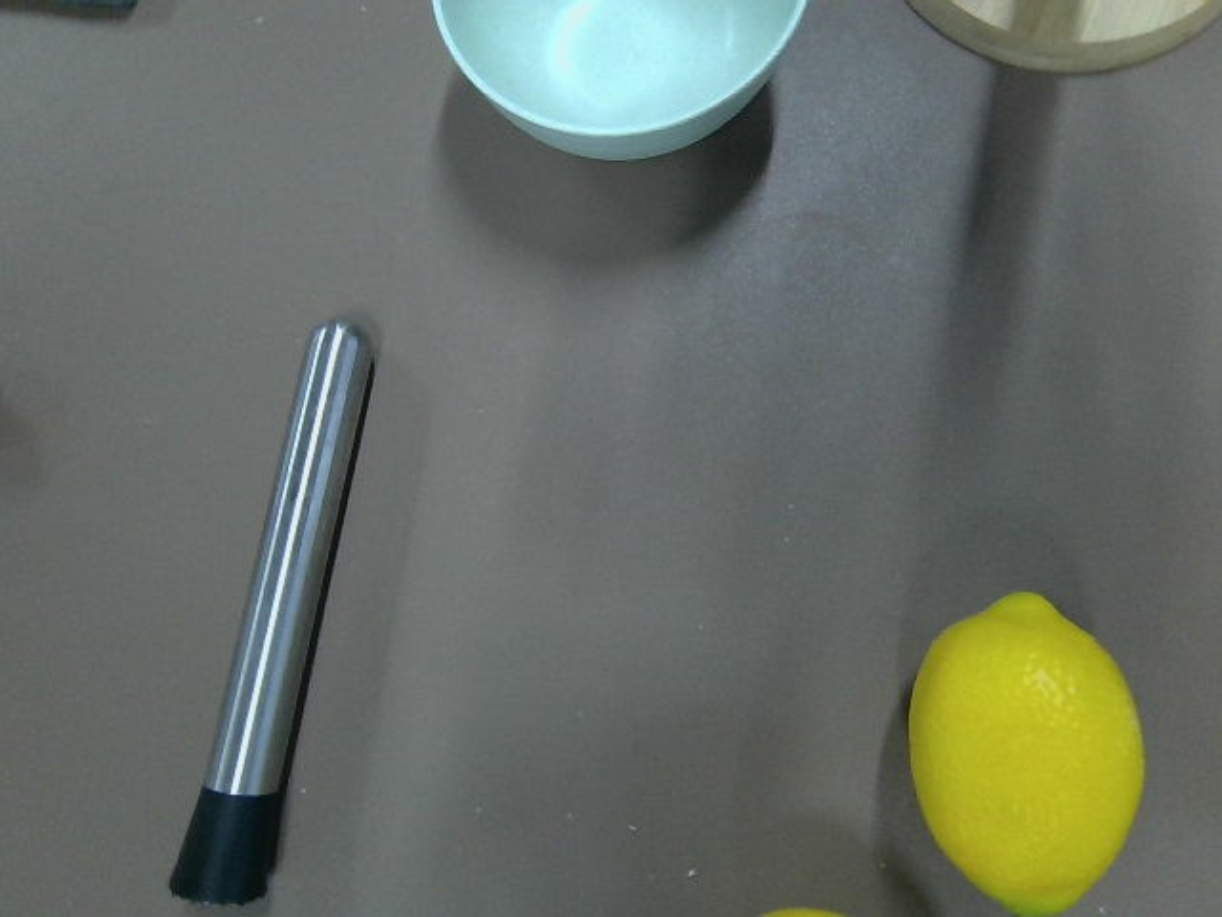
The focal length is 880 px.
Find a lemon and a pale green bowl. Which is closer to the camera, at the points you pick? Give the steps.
Lemon: pixel (1024, 730), depth ≈ 24.5 cm
Pale green bowl: pixel (600, 77), depth ≈ 35.6 cm
Comparison: 24.5 < 35.6
Closer to the camera: lemon
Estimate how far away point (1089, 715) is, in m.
0.244
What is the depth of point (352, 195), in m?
0.364
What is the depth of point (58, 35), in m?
0.395
